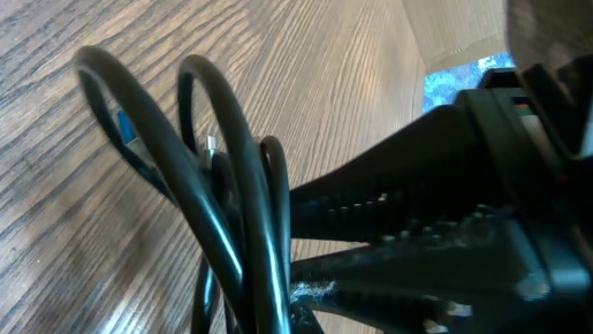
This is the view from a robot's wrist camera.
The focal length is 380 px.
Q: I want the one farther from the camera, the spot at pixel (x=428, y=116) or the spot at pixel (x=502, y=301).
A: the spot at pixel (x=428, y=116)
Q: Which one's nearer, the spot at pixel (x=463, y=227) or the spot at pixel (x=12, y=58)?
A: the spot at pixel (x=463, y=227)
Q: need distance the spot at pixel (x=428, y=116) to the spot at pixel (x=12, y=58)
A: 0.153 m
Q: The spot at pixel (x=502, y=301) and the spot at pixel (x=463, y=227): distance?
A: 0.020 m
